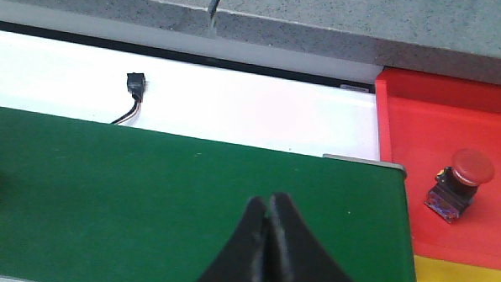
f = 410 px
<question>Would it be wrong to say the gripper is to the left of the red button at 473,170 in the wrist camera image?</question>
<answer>No</answer>
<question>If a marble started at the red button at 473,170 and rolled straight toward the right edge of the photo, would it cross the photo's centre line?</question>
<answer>No</answer>
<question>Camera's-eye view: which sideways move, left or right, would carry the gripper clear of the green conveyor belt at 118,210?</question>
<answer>Right</answer>
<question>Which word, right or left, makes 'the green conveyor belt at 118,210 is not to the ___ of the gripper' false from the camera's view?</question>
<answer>Left</answer>
